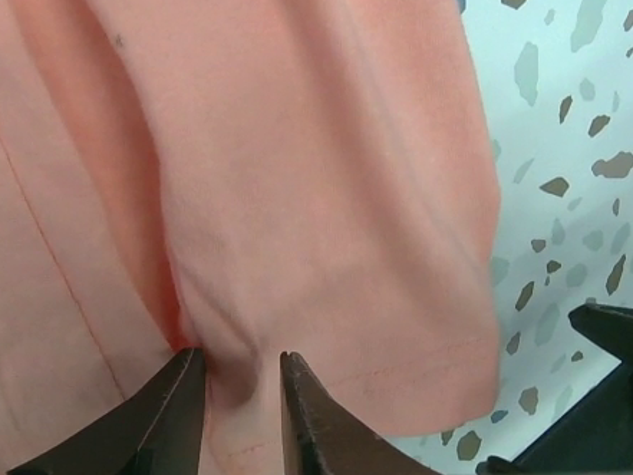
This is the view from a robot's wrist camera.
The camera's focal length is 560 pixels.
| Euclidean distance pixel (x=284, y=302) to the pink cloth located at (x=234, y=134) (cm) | 5.0 |
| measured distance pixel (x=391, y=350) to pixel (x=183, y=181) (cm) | 9.0 |
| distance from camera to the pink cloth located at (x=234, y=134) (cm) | 13.5 |
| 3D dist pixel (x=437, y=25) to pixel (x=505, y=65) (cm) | 5.6 |
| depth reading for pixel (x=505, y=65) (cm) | 19.9 |
